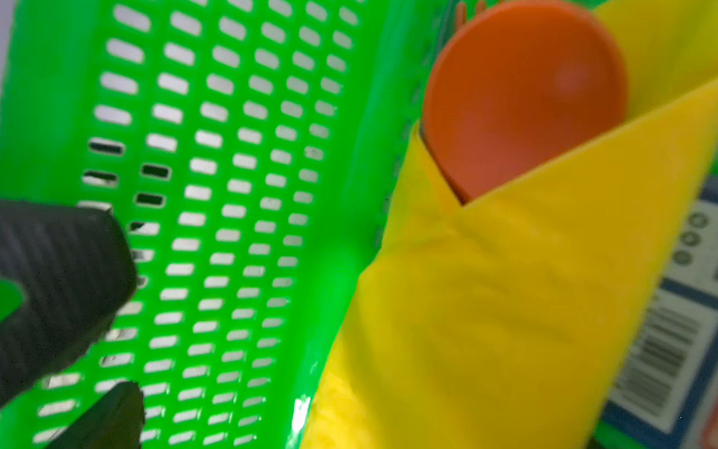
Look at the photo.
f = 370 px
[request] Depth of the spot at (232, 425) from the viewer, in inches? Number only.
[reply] 5.7
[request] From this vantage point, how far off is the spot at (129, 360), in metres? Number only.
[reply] 0.112
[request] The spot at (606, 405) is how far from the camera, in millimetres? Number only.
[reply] 94
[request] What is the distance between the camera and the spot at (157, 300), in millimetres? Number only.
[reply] 112
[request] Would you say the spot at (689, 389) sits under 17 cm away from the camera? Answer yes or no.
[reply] Yes
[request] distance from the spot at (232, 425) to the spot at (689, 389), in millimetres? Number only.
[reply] 135
